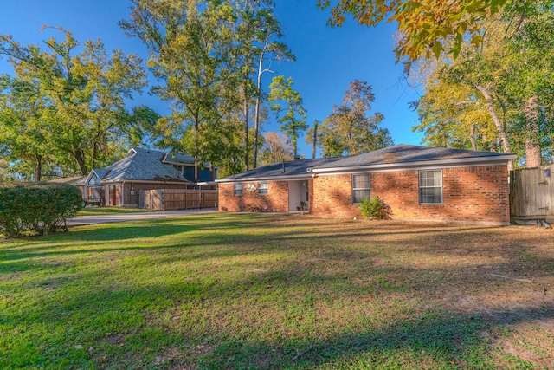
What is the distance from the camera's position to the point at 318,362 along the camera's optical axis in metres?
2.17

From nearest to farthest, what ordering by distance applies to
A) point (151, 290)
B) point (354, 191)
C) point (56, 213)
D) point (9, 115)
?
point (151, 290), point (56, 213), point (354, 191), point (9, 115)

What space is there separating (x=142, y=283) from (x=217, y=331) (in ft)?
6.70

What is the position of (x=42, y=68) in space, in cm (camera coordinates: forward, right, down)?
(2781, -2435, -1206)

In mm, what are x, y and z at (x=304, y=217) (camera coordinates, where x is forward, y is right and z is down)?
(13727, 1400, 1688)

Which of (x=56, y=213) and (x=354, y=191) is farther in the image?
(x=354, y=191)

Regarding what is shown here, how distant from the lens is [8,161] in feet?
109

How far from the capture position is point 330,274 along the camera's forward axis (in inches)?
175

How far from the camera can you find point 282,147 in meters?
39.1

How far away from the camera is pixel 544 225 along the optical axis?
8875 millimetres

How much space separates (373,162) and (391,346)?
1058 cm

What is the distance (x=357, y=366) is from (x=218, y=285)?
2405 mm

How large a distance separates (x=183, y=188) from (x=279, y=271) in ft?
92.2

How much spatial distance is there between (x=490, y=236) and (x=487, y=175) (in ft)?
10.2

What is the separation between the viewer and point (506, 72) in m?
12.0

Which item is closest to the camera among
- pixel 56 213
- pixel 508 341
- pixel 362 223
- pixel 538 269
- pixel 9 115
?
pixel 508 341

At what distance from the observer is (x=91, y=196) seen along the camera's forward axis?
28.8 metres

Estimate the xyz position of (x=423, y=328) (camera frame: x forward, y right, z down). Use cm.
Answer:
(265, 146, 143)

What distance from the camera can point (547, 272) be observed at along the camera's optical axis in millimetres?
4328

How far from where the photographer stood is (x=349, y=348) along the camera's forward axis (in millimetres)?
2352

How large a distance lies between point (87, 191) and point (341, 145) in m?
28.9

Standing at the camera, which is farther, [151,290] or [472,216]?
[472,216]

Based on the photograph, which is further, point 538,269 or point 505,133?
point 505,133
